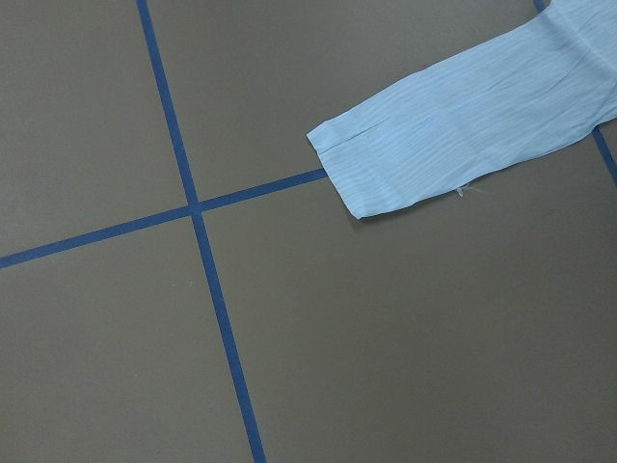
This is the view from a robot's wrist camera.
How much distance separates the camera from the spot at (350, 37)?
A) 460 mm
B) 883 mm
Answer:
A
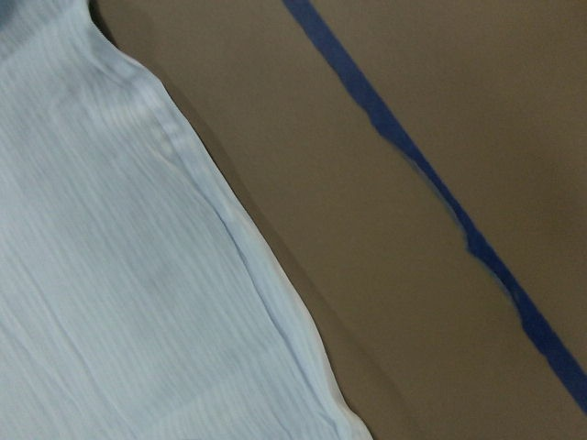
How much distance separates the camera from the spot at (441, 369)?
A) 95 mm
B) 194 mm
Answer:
B
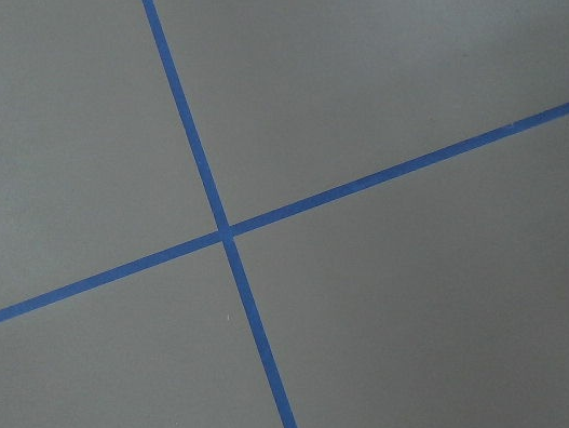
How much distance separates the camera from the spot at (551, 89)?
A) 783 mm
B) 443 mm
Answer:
B
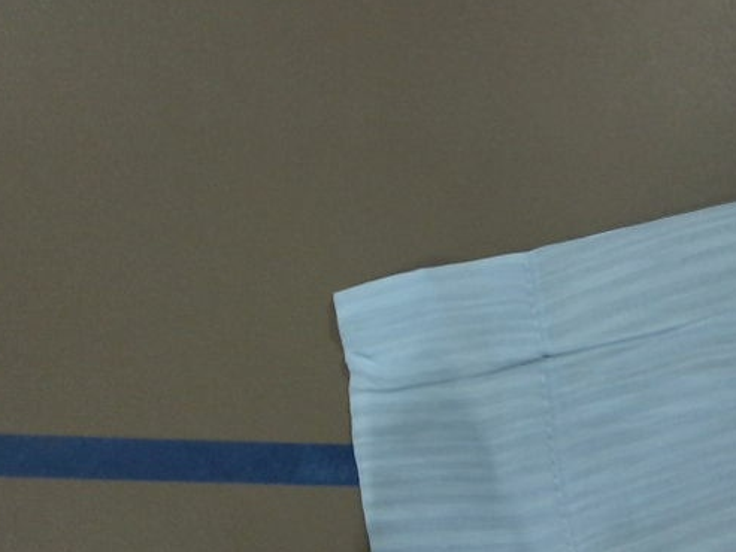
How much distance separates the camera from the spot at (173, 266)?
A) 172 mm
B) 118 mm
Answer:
A
